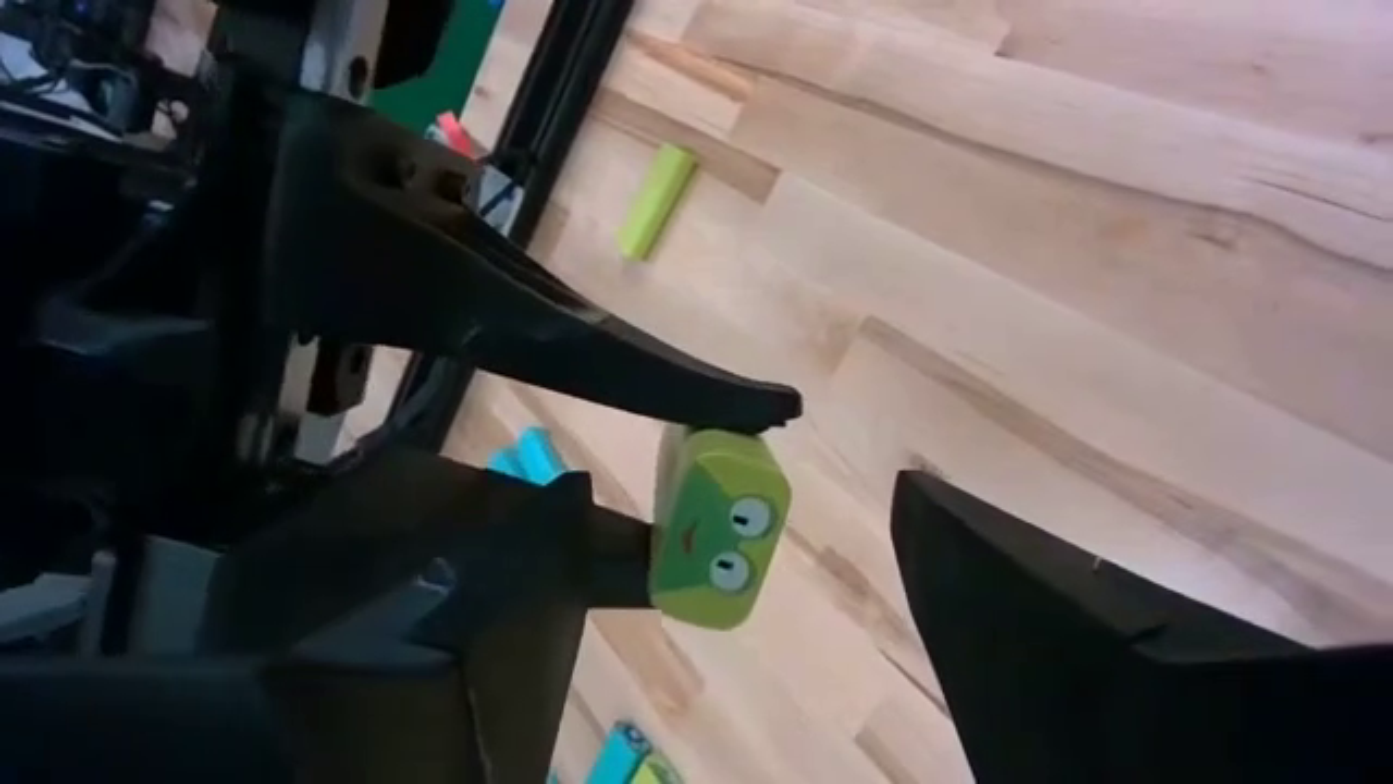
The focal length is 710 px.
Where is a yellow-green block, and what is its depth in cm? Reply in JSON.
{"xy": [675, 164], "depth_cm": 45.6}
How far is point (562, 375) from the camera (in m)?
0.109
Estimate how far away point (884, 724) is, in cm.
32.8
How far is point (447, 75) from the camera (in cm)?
68.9
